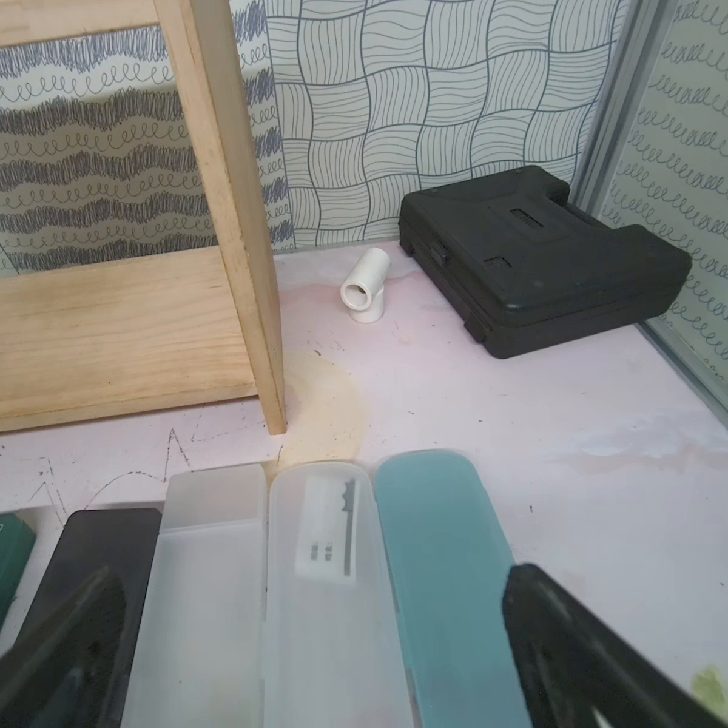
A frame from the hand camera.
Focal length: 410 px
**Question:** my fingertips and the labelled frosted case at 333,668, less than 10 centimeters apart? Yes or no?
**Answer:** No.

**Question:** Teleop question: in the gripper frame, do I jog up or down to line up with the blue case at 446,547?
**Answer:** down

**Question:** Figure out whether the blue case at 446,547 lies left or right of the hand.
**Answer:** right

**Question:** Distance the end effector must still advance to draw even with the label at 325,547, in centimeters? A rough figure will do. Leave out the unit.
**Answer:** 12

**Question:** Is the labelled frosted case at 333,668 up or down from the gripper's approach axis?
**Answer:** down

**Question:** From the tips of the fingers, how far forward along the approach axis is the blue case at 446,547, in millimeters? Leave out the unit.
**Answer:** 121

